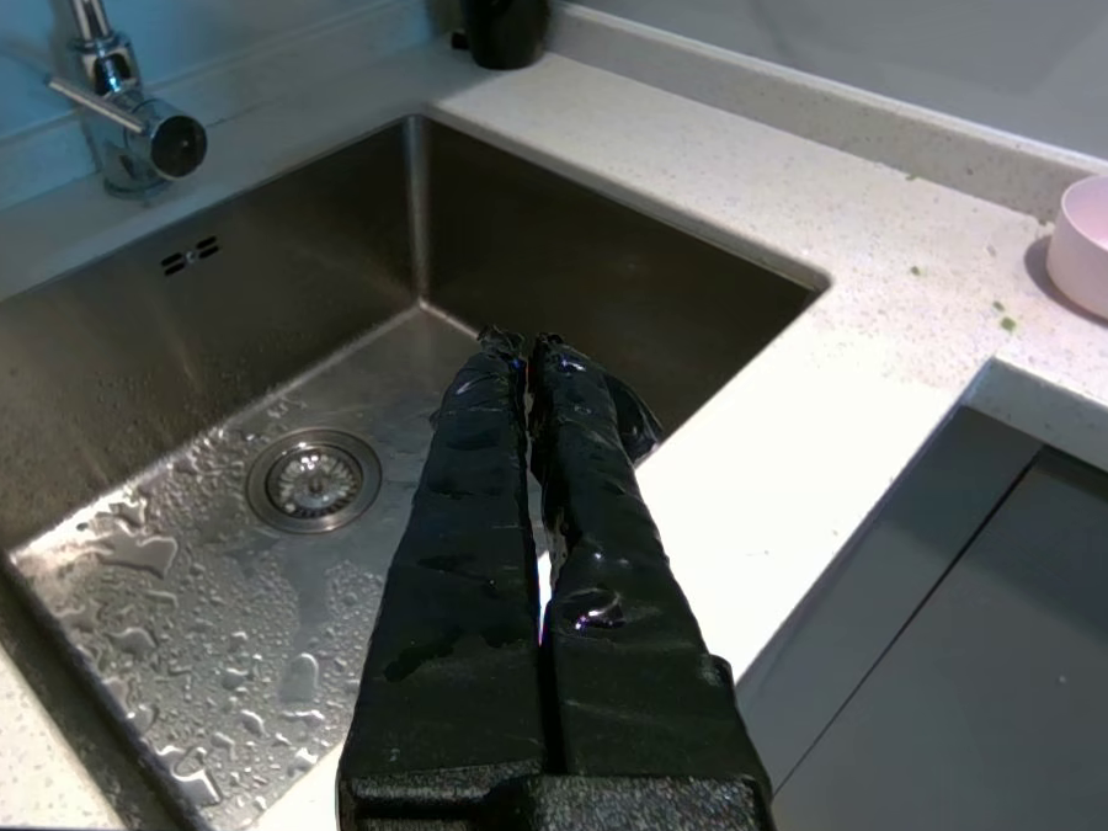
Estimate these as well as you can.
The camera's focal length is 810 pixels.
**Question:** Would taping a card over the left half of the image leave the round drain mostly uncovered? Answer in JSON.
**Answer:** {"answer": "no"}

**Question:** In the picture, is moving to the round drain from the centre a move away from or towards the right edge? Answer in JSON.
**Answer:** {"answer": "away from"}

